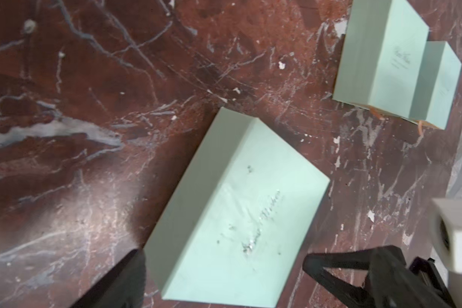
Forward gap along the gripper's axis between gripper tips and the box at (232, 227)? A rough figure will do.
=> about 4 cm
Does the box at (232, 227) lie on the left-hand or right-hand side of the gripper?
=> left
